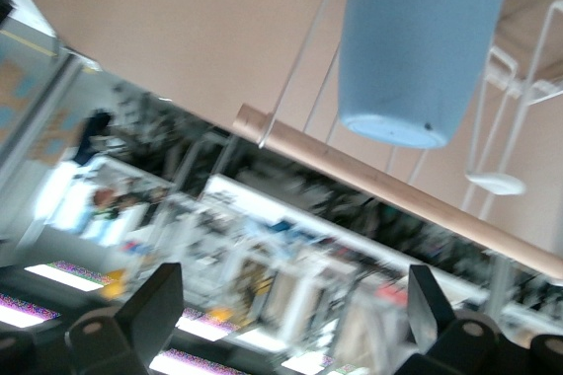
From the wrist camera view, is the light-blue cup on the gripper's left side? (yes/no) no
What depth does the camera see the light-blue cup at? 157 millimetres
